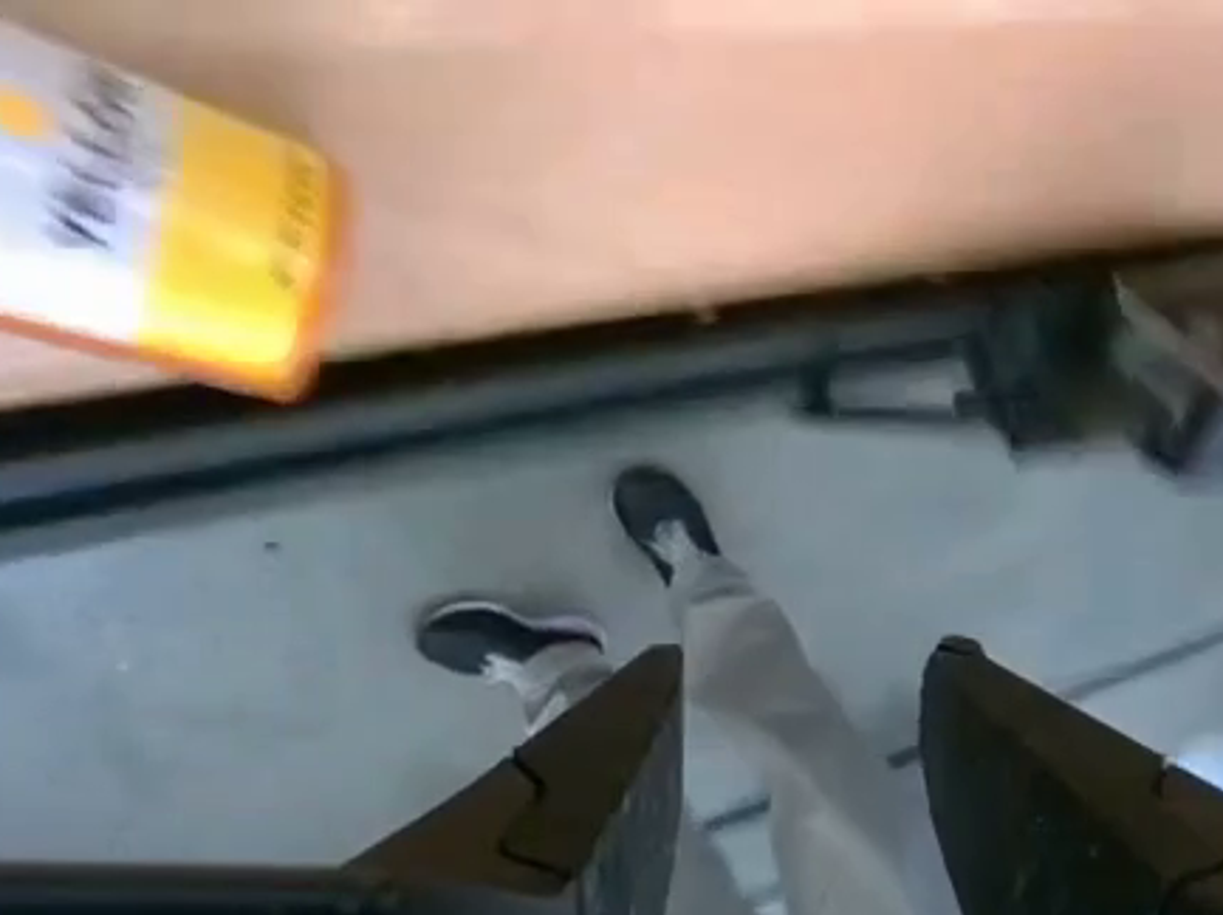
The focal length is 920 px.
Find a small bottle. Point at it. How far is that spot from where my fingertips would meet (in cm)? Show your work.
Where the fingertips would meet: at (774, 678), depth: about 11.0 cm
Small bottle: at (18, 196), depth: about 10.1 cm
Forward = object depth - fingertip depth = 10.1 - 11.0 = -0.9 cm
Right of the fingertips: about -8.5 cm
Down from the fingertips: about -5.5 cm
Total distance = sqrt(forward^2 + right^2 + down^2) = sqrt((-0.9)^2 + (-8.5)^2 + (-5.5)^2) = 10.2 cm
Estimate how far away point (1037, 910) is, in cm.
6.8
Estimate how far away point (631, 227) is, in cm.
16.7
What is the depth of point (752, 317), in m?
0.193
